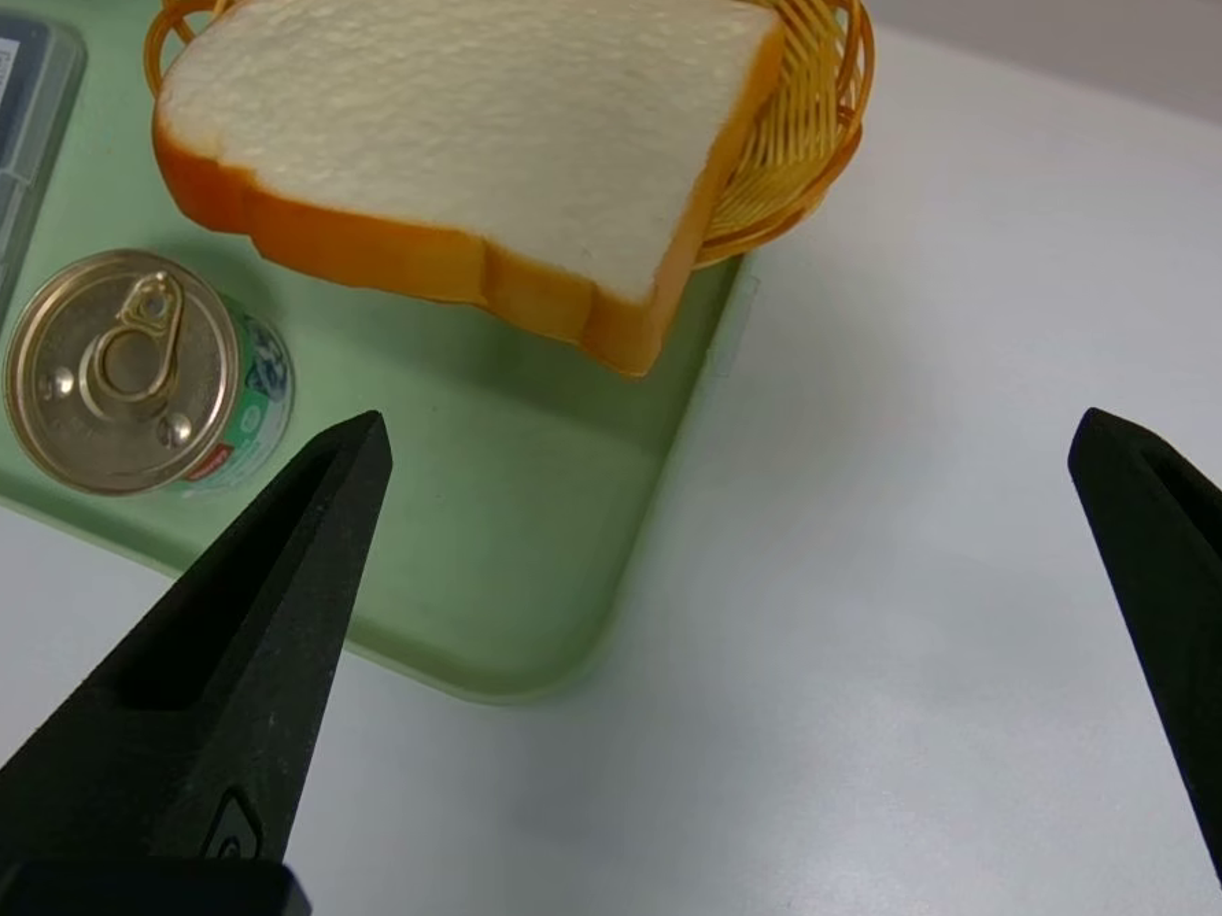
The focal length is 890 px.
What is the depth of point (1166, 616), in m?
0.091
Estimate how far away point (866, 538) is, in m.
0.250
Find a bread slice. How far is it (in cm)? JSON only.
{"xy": [462, 137], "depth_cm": 19.3}
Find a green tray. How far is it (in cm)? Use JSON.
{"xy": [530, 435], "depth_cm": 26.0}
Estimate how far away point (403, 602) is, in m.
0.259
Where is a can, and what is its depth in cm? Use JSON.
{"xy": [146, 373], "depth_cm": 23.6}
